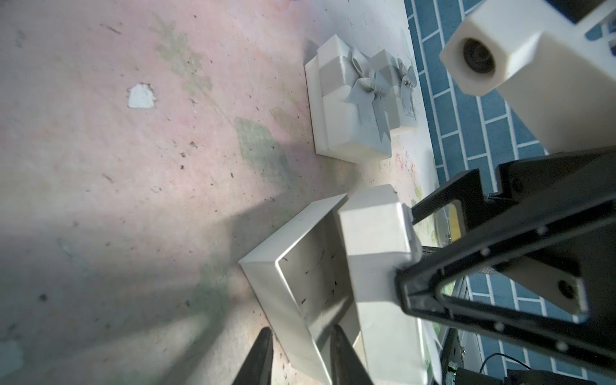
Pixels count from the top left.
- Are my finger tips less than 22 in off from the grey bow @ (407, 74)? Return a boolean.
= True
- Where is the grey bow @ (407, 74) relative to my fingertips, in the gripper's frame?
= 4.6 in right, 4.0 in up and 8.3 in forward
